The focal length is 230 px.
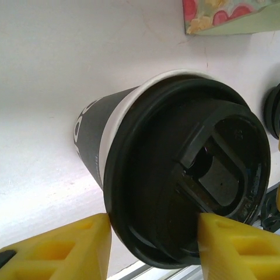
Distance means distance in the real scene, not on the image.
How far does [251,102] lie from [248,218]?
22.8 centimetres

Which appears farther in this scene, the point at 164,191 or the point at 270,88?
the point at 270,88

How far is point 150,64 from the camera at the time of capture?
21.4 cm

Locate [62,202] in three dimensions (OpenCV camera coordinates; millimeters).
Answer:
(-65, 52, 194)

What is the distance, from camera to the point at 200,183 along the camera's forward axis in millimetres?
89

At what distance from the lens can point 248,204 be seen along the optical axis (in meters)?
0.107

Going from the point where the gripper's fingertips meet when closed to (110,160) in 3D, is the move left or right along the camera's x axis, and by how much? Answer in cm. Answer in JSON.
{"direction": "left", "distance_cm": 1.7}

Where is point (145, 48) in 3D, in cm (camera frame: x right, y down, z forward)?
(0.5, -8.4, 21.0)

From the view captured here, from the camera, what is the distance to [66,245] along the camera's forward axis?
7.3cm

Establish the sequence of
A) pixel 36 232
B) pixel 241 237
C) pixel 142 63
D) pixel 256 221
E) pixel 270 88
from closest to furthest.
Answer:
pixel 241 237 < pixel 36 232 < pixel 142 63 < pixel 270 88 < pixel 256 221

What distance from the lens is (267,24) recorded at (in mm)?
201

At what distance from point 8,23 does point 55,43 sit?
0.100 ft

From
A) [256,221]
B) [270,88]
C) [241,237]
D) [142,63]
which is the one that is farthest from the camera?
[256,221]

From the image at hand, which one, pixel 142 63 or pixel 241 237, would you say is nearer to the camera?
pixel 241 237

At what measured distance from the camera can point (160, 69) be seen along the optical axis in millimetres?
221

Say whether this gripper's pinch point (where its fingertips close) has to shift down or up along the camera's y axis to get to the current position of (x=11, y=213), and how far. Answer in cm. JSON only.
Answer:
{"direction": "down", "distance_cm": 2.1}

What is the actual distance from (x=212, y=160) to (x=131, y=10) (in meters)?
0.165

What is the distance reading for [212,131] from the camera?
0.274ft

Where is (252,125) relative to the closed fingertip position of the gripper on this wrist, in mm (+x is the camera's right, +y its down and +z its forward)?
(43, -41, 4)

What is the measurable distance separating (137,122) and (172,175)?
0.023 meters

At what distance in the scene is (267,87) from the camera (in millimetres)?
309

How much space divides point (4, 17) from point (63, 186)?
129 mm

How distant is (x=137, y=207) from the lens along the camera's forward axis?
0.085 metres

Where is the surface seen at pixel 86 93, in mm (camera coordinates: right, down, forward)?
(-44, -38, 190)

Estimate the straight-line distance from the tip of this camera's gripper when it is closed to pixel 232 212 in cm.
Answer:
3.6

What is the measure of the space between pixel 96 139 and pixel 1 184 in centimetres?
10.1

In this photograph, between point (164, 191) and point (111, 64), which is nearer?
point (164, 191)
